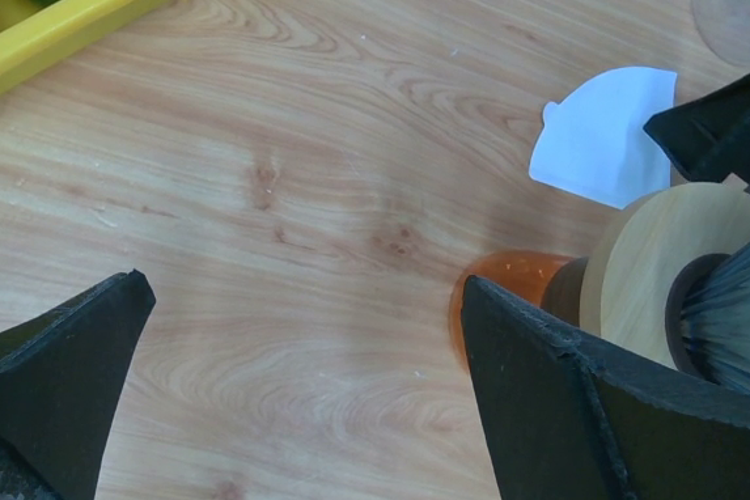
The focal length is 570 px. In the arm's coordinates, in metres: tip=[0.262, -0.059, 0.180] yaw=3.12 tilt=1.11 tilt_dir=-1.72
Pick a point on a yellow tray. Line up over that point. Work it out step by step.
Yellow tray: pixel (33, 37)
Going straight down, the gripper lands at: (222, 311)
Gap right in the image ≈ -0.096 m
Gap up in the image ≈ 0.115 m
Image right, in the arm's axes = (cos(yaw), sin(yaw)) = (cos(3.12), sin(3.12)) = (-1.000, 0.022)
Image up, in the arm's axes = (-sin(yaw), cos(yaw)) = (-0.022, -1.000)
Move = gap right · image right + gap up · image up = -0.096 · (-1.000, 0.022) + 0.115 · (-0.022, -1.000) = (0.093, -0.117) m
Target = tip + move = (0.262, -0.059) + (0.093, -0.117) = (0.355, -0.176) m
Length of the move = √(0.093² + (-0.117)²) = 0.149 m
Already lined up (within 0.02 m)? 0.149 ≥ 0.02, so no
